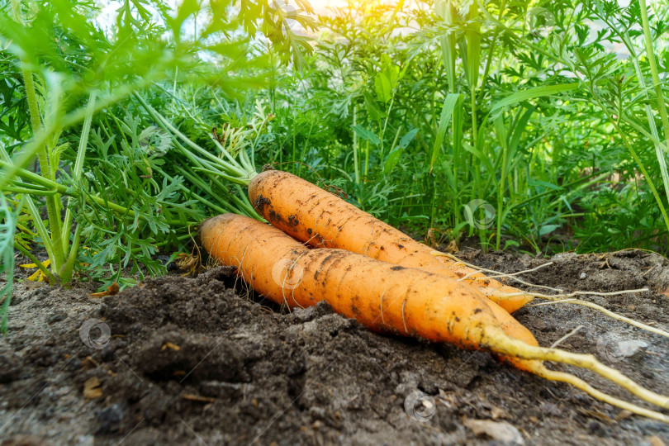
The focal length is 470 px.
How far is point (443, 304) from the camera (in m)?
0.205
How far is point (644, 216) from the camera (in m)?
0.322
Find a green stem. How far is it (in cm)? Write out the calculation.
Location: (45, 173)
Opposite edges: (25, 63), (59, 268)
Size in the image = √((59 - 25)² + (268 - 63)²) = 208 px
Actual size ≈ 10.9 cm
Depth = focal length × actual size / size in the image = 470 × 10.9 / 208 = 24.6 cm
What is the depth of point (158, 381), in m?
0.161
